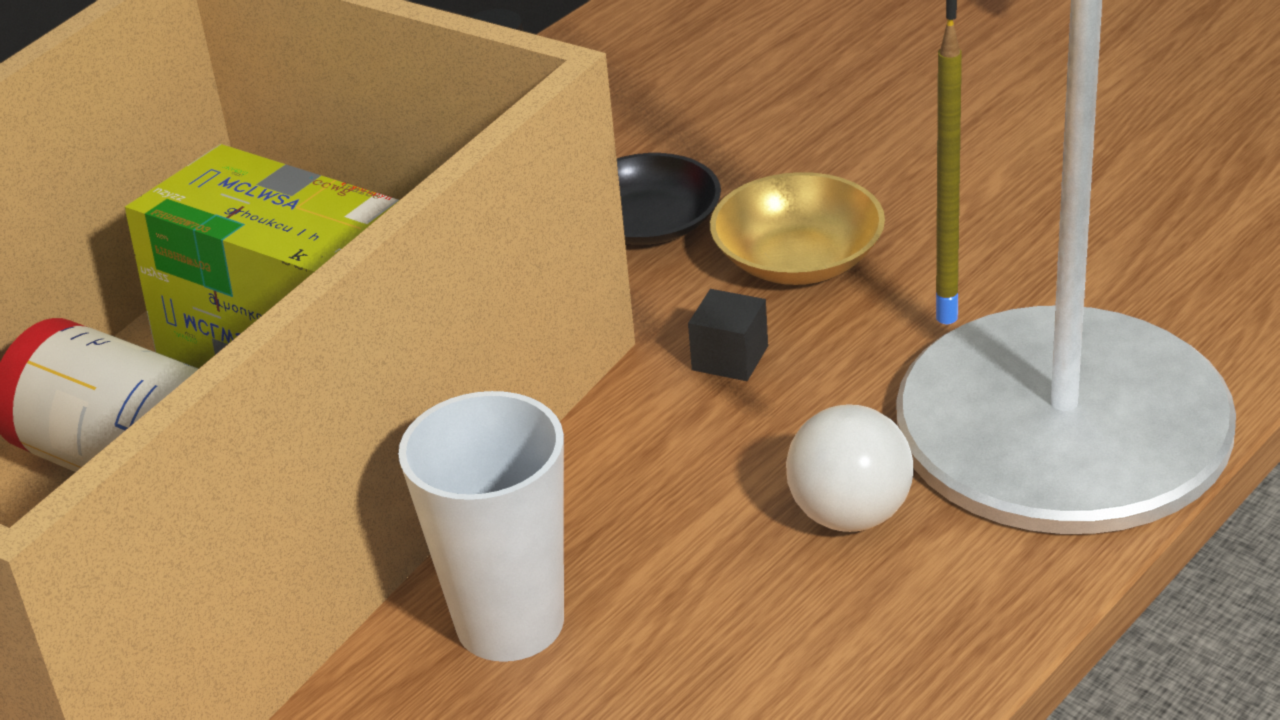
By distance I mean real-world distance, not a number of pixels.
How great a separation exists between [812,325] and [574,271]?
142mm

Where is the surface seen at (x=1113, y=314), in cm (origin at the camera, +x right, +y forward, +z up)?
(23.3, 106.6, 2.2)

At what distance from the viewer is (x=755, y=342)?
1069 millimetres

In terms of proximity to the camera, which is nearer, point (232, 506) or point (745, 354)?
point (232, 506)

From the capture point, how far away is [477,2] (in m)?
1.71

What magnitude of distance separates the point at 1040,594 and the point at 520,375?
259 millimetres

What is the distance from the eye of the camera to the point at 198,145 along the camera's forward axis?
114.9 centimetres

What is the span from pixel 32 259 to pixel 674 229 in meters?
0.33

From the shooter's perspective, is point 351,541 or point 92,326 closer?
point 351,541

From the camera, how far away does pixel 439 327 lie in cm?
94.3

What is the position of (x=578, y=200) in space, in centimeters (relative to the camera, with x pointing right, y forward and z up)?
(-2.9, 101.2, 7.5)

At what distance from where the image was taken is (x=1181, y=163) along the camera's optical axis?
1.19 m

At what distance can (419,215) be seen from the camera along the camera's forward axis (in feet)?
2.97

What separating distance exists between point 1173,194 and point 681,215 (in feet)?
0.87

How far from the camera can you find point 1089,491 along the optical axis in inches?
38.08

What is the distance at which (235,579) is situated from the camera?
0.87m

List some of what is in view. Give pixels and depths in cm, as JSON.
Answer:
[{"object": "ball", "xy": [849, 468], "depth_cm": 94.2}, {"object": "cup", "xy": [497, 531], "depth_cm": 87.5}]

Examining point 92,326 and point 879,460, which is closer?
point 879,460
